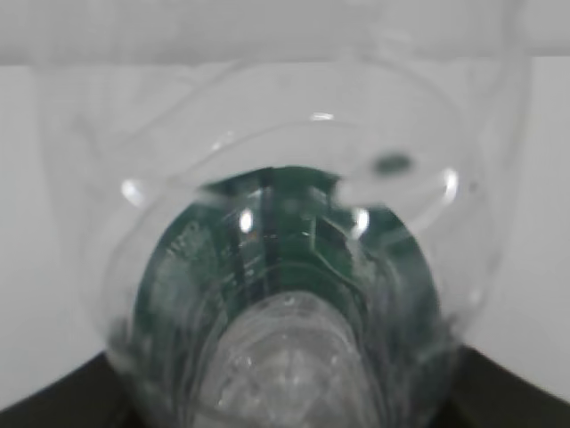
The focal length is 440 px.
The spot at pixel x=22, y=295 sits 178 mm from the camera.
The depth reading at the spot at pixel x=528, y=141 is 249 mm.
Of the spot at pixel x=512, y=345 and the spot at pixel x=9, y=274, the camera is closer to the spot at pixel x=512, y=345.
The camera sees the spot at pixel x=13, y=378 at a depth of 152 mm.
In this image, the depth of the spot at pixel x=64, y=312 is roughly 172 mm.
